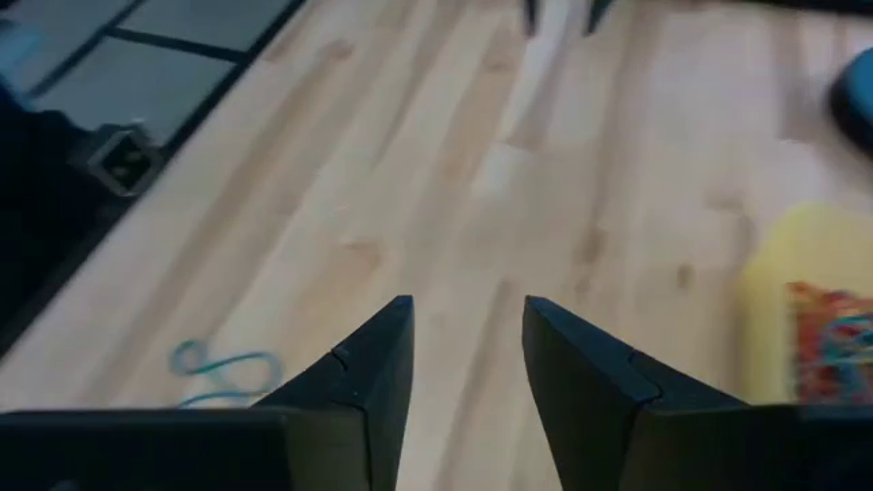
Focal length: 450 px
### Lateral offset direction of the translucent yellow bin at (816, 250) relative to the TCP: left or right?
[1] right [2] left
[1]

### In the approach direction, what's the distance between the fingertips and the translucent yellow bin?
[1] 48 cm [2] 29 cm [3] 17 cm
[3]

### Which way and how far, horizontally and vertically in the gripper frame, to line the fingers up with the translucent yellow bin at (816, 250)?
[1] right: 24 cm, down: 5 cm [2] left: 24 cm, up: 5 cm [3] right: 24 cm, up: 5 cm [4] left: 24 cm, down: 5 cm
[1]

